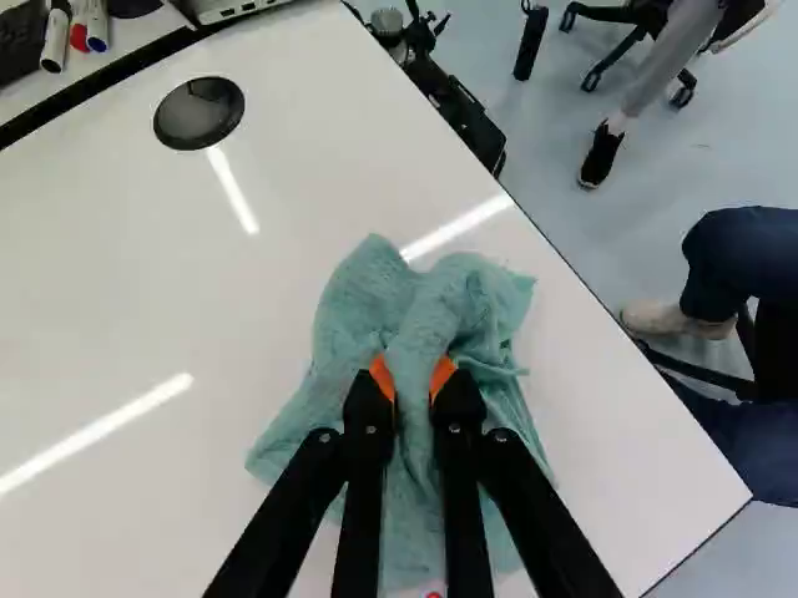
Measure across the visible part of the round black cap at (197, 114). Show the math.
Actual span ≈ 9.0 cm
Opposite edges: (157, 138), (240, 89)
Span in pixels = √((240 - 157)² + (138 - 89)²) = 96 px
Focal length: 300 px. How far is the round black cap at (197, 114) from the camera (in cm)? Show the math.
Depth = focal length · actual span / span in pixels = 300 · 9.0 / 96 = 28.1 cm
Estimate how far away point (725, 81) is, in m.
1.28
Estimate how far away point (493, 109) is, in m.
1.27
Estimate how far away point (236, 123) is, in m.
0.28
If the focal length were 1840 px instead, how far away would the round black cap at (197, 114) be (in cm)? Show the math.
Depth = focal length · actual span / span in pixels = 1840 · 9.0 / 96 = 172.5 cm
